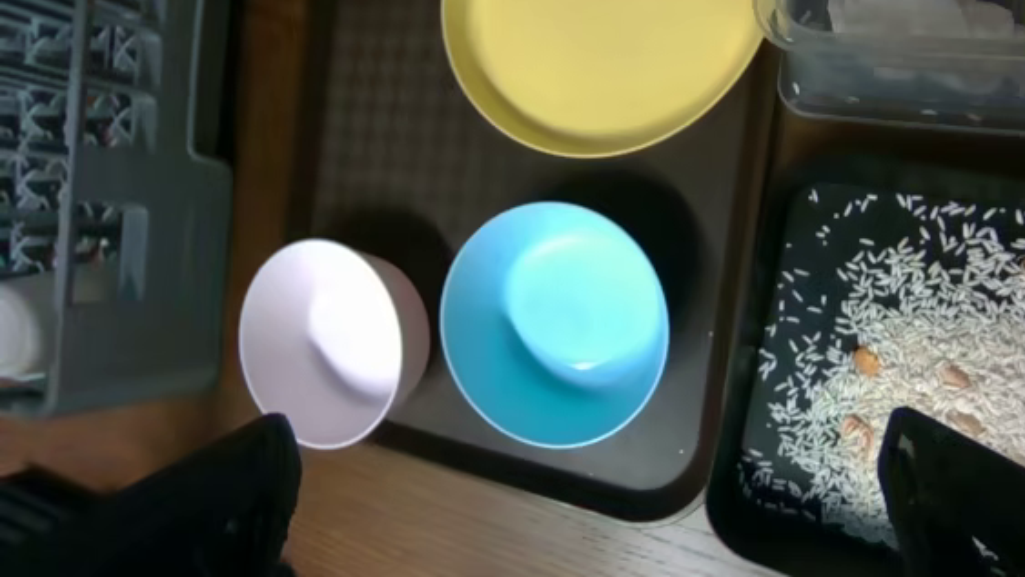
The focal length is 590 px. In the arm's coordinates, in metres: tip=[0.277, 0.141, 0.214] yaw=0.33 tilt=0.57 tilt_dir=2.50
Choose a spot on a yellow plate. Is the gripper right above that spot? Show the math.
Yellow plate: at (601, 28)
Where the gripper would land: (726, 330)
Gap right in the image ≈ -0.066 m
Gap up in the image ≈ 0.163 m
Image right, in the arm's axes = (cos(yaw), sin(yaw)) = (cos(0.33), sin(0.33)) = (0.946, 0.324)
Image up, in the arm's axes = (-sin(yaw), cos(yaw)) = (-0.324, 0.946)
Move = gap right × image right + gap up × image up = -0.066 × (0.946, 0.324) + 0.163 × (-0.324, 0.946) = (-0.115, 0.133) m
New position = tip + move = (0.277, 0.141) + (-0.115, 0.133) = (0.162, 0.274) m
Distance to move = √((-0.115)² + 0.133²) = 0.176 m
Lined up (within 0.02 m)? 0.176 ≥ 0.02, so no
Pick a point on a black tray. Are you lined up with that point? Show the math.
Black tray: at (414, 173)
Where the gripper would land: (726, 330)
Gap right in the image ≈ -0.189 m
Gap up in the image ≈ 0.089 m
Image right, in the arm's axes = (cos(yaw), sin(yaw)) = (cos(0.33), sin(0.33)) = (0.946, 0.324)
Image up, in the arm's axes = (-sin(yaw), cos(yaw)) = (-0.324, 0.946)
Move = gap right × image right + gap up × image up = -0.189 × (0.946, 0.324) + 0.089 × (-0.324, 0.946) = (-0.208, 0.023) m
New position = tip + move = (0.277, 0.141) + (-0.208, 0.023) = (0.069, 0.164) m
Distance to move = √((-0.208)² + 0.023²) = 0.209 m
Lined up (within 0.02 m)? 0.209 ≥ 0.02, so no
